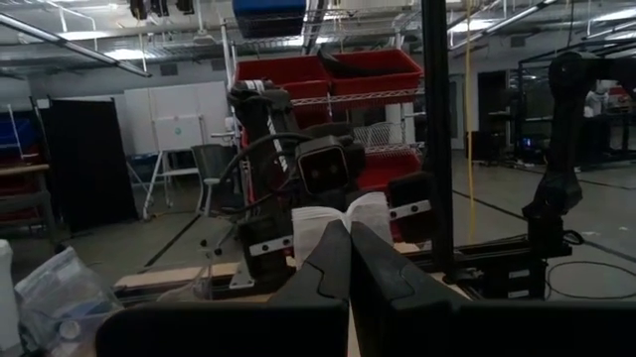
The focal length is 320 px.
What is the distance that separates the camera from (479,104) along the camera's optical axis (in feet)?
17.827

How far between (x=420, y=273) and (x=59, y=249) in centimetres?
438.6

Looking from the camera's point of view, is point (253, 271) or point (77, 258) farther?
point (77, 258)

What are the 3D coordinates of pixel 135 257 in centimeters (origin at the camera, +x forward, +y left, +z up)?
(306.5, 177.0, -73.0)

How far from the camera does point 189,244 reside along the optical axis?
3315mm

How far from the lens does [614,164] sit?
15.426 feet

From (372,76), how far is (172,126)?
372.4cm

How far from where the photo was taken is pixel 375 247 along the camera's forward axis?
83 millimetres

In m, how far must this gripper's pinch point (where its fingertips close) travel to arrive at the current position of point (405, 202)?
0.204

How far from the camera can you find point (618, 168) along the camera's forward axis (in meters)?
4.782

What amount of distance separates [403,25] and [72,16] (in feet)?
13.746

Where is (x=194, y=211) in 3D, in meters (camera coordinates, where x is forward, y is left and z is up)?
(4.574, 1.793, -0.433)

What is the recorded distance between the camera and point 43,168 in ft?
10.569

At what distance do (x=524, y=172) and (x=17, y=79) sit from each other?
803.5cm

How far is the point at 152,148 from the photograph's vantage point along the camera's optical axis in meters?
4.717

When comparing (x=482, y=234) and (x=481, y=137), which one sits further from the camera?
(x=481, y=137)

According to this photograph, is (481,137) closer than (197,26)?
No

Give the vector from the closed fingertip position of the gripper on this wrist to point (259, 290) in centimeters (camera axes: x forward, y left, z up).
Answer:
(53.1, 13.0, -19.8)

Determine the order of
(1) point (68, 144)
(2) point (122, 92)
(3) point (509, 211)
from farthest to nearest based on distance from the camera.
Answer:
(2) point (122, 92) > (1) point (68, 144) > (3) point (509, 211)

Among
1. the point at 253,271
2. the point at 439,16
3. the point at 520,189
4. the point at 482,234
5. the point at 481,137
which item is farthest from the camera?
the point at 481,137

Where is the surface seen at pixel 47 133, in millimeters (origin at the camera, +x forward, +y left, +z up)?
(3640, 3122, 550)

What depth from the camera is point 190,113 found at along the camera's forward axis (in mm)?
4688

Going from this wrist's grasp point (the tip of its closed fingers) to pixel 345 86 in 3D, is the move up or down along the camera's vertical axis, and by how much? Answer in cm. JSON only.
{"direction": "up", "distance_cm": 57.9}

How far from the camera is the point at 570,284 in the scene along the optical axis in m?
1.976

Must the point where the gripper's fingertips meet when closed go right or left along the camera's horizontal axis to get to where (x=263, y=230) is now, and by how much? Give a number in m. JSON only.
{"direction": "left", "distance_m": 0.063}

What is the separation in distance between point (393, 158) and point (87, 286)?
6.081 ft

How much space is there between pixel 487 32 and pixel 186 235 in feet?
16.811
